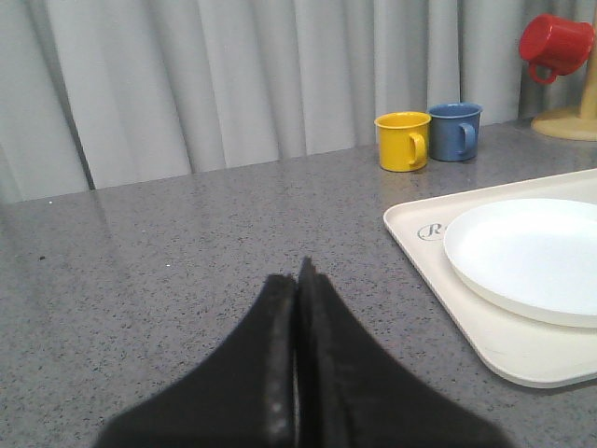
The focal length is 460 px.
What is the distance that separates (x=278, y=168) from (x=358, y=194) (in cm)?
17.4

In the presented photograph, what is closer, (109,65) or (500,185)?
(500,185)

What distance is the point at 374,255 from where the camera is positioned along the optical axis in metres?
0.46

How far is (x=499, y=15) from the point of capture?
2.357ft

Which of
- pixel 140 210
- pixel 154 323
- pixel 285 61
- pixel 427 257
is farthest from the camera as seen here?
pixel 285 61

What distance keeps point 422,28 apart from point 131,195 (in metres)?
0.52

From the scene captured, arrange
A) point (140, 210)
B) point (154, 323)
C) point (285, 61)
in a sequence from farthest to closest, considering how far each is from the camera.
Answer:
point (285, 61)
point (140, 210)
point (154, 323)

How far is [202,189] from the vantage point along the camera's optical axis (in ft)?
2.23

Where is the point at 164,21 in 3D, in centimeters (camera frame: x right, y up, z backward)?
(-19.6, 26.5, -67.1)

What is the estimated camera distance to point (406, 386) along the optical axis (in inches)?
2.73

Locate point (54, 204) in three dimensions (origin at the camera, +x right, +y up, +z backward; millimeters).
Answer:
(-370, -2, -698)

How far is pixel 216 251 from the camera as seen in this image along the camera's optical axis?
50.5 cm

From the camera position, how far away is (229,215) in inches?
23.12

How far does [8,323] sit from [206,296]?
0.19 meters

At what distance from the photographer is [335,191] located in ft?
2.01

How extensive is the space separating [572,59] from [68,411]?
0.72m

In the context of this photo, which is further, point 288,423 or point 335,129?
point 335,129

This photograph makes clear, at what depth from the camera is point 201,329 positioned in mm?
386

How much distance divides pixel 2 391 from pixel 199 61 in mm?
502

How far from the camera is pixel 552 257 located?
41.1cm

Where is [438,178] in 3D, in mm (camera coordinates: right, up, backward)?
(187, 33, -613)

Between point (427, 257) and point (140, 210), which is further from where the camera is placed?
point (140, 210)

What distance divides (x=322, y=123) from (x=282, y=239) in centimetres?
29.7
